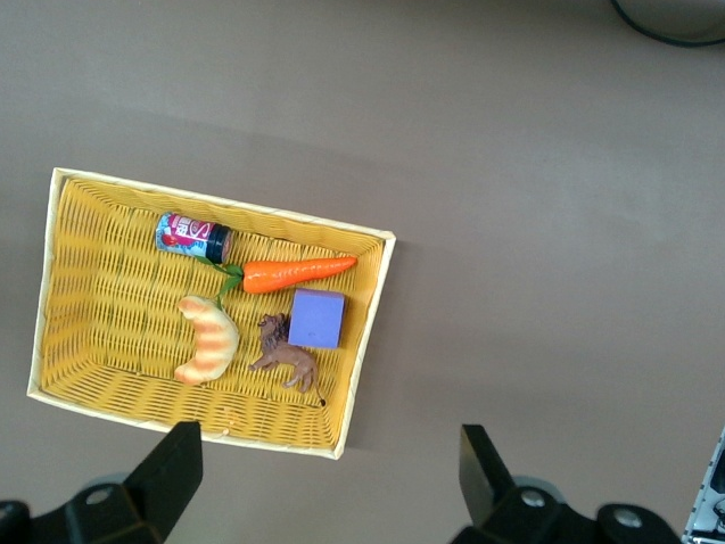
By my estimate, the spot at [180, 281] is 571 mm from the camera.
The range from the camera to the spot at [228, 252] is 547 mm.
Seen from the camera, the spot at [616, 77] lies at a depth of 563 mm.
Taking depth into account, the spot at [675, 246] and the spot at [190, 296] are 644 mm apart.
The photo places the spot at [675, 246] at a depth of 589 mm.
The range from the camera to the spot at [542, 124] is 566 mm.
